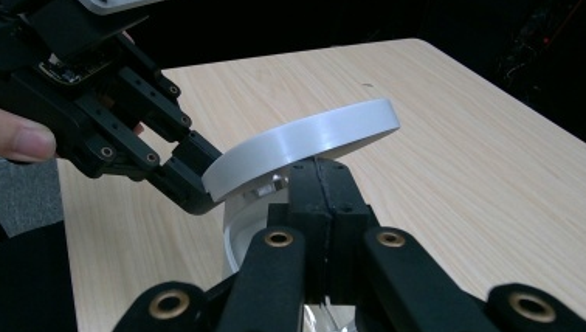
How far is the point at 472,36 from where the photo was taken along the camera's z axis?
1.466 metres

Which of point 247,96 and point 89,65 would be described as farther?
point 247,96

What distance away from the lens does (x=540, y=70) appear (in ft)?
5.444

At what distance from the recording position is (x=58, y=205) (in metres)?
0.943

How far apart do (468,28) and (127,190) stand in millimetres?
1587

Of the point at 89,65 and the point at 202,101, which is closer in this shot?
the point at 89,65

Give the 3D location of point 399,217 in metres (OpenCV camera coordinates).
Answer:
(0.097, 0.047, 0.310)

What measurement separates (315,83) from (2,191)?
3.334 ft

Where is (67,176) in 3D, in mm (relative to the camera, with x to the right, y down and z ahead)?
(-195, 9, 286)

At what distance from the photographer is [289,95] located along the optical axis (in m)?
0.422

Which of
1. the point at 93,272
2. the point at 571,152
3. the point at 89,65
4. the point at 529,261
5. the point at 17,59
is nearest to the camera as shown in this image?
the point at 17,59

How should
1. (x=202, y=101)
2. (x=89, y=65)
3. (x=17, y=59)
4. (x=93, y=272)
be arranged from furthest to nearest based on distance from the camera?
(x=202, y=101) > (x=93, y=272) > (x=89, y=65) > (x=17, y=59)

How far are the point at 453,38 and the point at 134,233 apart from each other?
1585mm

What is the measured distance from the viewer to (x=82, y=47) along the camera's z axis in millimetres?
144

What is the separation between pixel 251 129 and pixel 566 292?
12.56 inches

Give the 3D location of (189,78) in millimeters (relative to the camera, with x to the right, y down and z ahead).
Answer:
(-128, -109, 414)

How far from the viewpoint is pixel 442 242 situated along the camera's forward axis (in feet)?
0.977

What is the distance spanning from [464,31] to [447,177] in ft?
4.494

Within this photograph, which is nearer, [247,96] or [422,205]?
[422,205]

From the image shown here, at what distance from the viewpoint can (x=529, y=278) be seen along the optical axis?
0.287 meters

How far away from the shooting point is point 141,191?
285 millimetres

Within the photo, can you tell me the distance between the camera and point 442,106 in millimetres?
463

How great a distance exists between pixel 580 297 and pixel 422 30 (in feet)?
4.575
